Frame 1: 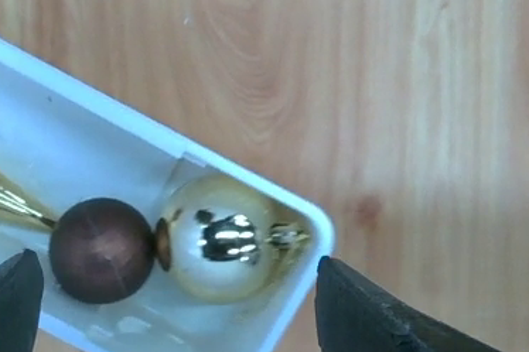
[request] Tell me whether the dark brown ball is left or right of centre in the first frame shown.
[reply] left
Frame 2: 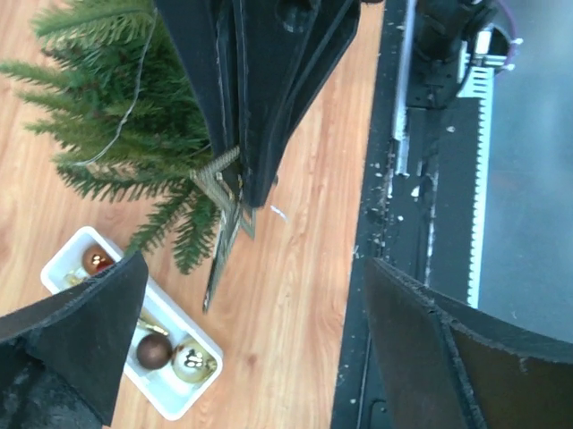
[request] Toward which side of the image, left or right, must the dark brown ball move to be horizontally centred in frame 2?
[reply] right
